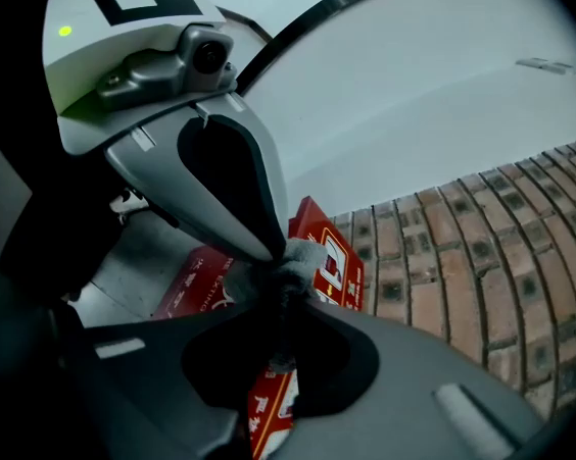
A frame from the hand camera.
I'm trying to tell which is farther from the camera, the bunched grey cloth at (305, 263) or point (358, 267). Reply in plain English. Measured from the camera, the farther of the bunched grey cloth at (305, 263) and point (358, 267) is point (358, 267).
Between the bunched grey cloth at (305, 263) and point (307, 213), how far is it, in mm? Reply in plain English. A string stretched from point (307, 213) to the bunched grey cloth at (305, 263) would measure 92 mm.
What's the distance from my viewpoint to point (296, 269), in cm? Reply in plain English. From where the picture was taken, point (296, 269) is about 10.9 cm away.
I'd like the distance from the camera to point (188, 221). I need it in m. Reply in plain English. The distance between the lens and point (188, 221) is 0.060 m.
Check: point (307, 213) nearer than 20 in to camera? yes
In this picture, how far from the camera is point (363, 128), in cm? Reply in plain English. Point (363, 128) lies at roughly 36.9 cm from the camera.
